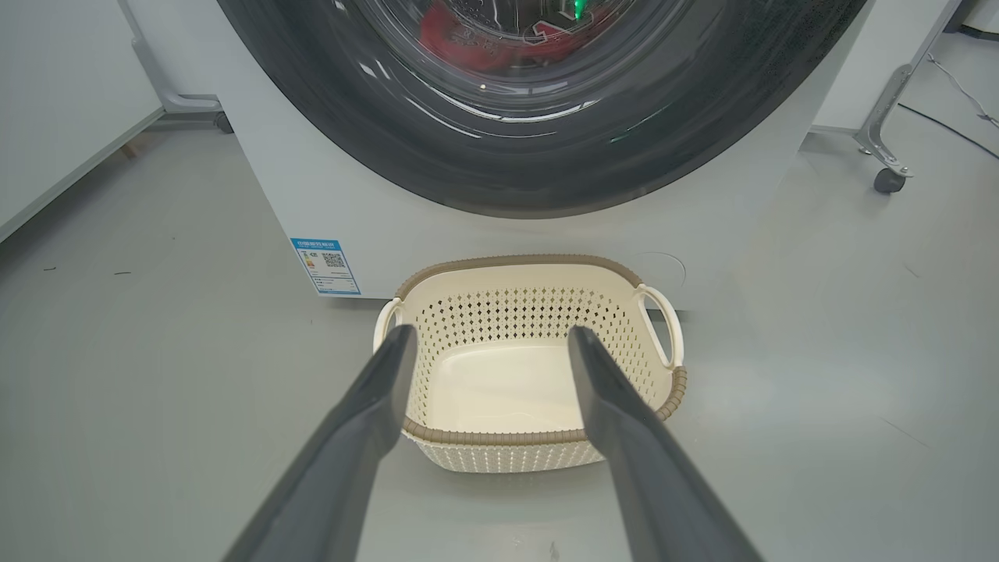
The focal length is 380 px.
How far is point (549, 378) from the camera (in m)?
0.514
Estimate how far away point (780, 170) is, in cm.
39.0
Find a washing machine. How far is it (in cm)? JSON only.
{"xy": [463, 127], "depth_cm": 36.1}
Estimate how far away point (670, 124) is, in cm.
33.2
